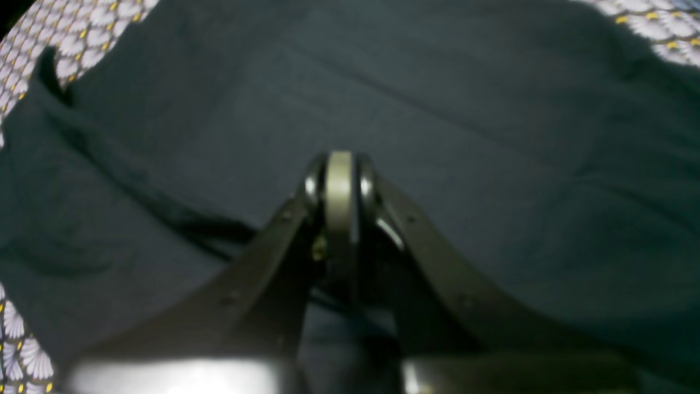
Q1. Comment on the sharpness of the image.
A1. Soft and somewhat blurry, especially on the gripper.

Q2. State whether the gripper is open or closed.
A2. The gripper looks closed, or very nearly so.

Q3. I need to know: is the dark cloth at pixel 493,137 over 10 centimetres from the camera? Answer yes or no.
A3. yes

Q4. Can you estimate how far the dark cloth at pixel 493,137 is from the spot at pixel 469,188? Measure in centimeters.
A4. around 3.6 centimetres

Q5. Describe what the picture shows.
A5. A dark, rumpled cloth is spread over a surface with a pale scalloped pattern and small yellow accents, with a dark gripper in the foreground.

